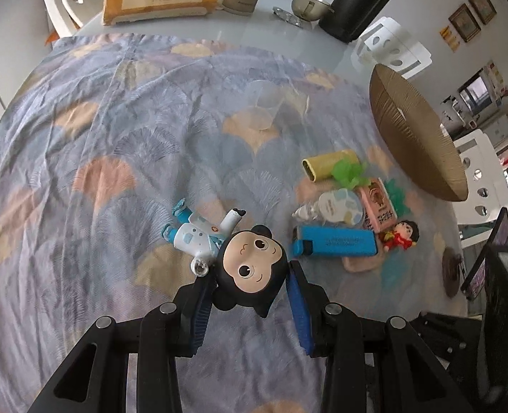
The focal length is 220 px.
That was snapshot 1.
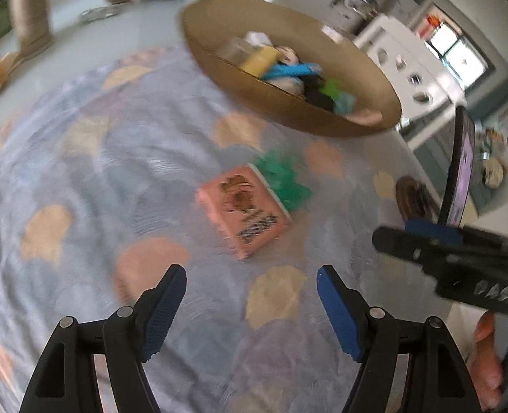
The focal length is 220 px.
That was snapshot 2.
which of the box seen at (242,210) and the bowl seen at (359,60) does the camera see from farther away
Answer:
The farther one is the bowl.
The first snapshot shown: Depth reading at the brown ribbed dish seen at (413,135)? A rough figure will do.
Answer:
Approximately 20 centimetres.
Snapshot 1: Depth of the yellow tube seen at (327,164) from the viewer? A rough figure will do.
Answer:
The yellow tube seen at (327,164) sits about 21 centimetres away.
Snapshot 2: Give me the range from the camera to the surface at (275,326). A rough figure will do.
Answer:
That's 14 centimetres.
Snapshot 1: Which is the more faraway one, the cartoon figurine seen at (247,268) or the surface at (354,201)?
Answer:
I'd go with the surface at (354,201).
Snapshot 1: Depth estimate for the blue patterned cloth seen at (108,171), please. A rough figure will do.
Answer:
The camera is 14 centimetres from the blue patterned cloth seen at (108,171).
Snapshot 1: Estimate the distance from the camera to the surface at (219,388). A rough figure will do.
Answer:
I'd estimate 11 centimetres.
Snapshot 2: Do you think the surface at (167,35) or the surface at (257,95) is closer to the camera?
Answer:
The surface at (257,95), I think.
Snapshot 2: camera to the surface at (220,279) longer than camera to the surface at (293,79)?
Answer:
nope
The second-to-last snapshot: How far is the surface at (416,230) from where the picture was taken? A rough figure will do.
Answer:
It's 20 centimetres away.
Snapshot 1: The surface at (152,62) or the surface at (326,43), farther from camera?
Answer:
The surface at (326,43) is deeper.
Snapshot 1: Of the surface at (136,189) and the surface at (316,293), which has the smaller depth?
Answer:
The surface at (316,293) is nearer the lens.
